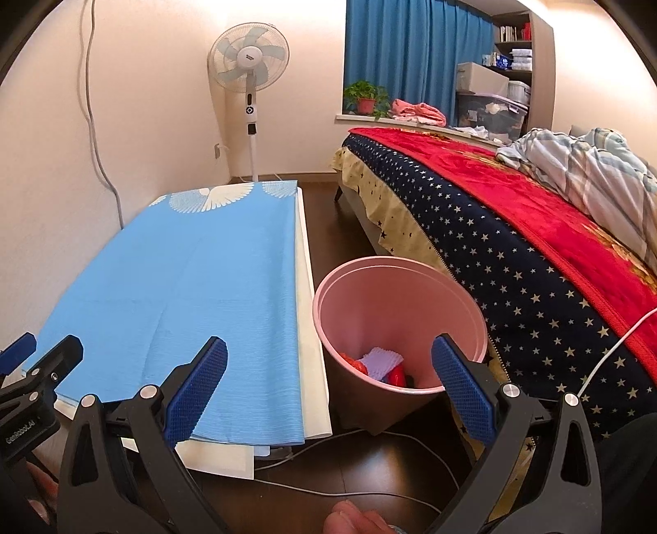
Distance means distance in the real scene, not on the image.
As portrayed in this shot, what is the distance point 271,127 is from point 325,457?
1.73 m

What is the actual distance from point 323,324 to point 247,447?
0.681ft

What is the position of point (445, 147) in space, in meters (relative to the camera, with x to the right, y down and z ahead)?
(0.430, -0.450, 0.777)

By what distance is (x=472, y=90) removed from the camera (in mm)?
1614

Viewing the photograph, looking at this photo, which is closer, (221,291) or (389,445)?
(221,291)

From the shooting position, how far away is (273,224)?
49.5cm

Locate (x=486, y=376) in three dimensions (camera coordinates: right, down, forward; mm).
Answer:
(57, 38, 71)

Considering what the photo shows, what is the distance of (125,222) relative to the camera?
49.3 cm

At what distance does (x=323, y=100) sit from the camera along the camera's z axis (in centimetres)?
140.9

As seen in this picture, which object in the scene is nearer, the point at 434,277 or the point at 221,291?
the point at 221,291

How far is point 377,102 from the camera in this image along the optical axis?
1.65m

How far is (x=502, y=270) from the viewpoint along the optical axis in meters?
0.28

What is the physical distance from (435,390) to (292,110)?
5.604ft

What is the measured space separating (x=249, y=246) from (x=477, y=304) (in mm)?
392

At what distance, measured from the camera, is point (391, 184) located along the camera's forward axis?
61.1cm

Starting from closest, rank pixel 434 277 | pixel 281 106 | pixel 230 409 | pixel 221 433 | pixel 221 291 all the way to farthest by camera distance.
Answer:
pixel 221 433 < pixel 230 409 < pixel 221 291 < pixel 434 277 < pixel 281 106

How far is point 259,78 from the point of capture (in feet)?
3.47

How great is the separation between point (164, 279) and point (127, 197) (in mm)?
371

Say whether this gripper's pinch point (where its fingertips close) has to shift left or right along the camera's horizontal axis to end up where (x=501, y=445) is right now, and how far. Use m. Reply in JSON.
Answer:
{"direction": "right", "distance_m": 0.043}

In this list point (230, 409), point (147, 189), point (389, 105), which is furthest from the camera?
point (389, 105)

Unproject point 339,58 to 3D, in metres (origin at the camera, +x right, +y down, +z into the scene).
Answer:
(0.074, -1.393, 1.227)

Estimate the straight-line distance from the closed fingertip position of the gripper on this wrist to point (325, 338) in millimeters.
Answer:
158

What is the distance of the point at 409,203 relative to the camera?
1.718ft

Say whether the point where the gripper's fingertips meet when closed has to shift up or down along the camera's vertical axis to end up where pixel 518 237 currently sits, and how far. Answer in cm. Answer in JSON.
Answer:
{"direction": "up", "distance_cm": 7.9}

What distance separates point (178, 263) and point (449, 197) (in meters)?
0.49

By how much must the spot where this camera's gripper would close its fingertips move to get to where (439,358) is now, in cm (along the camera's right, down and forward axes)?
(4.9, 0.3, -2.9)

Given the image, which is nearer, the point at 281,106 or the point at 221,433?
the point at 221,433
